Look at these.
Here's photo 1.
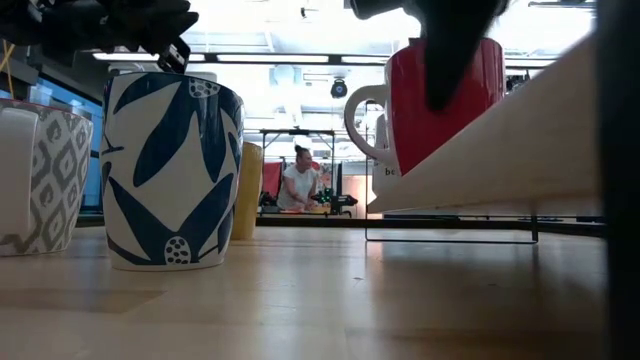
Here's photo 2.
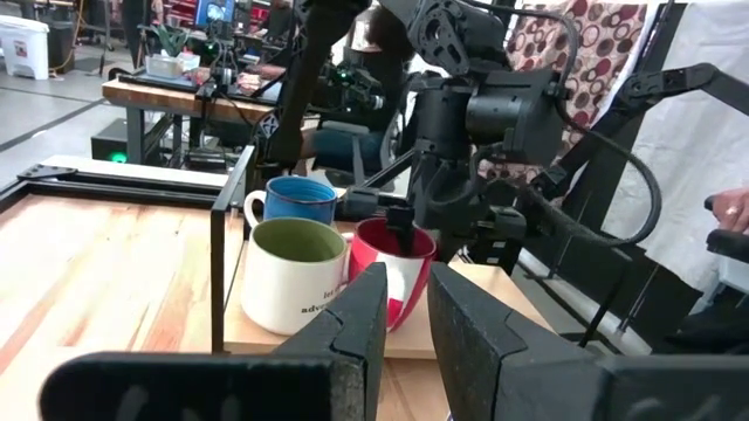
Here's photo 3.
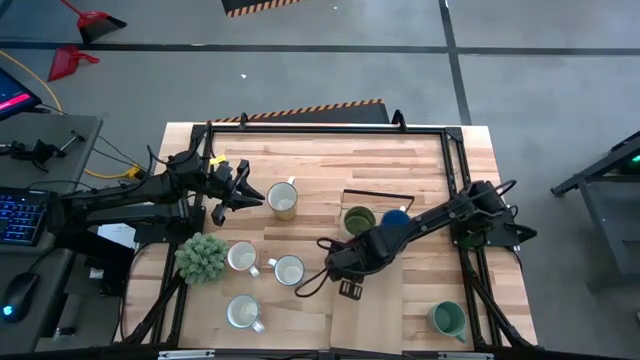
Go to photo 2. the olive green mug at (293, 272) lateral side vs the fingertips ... left
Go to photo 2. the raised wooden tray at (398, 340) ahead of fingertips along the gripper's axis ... 24.5 centimetres
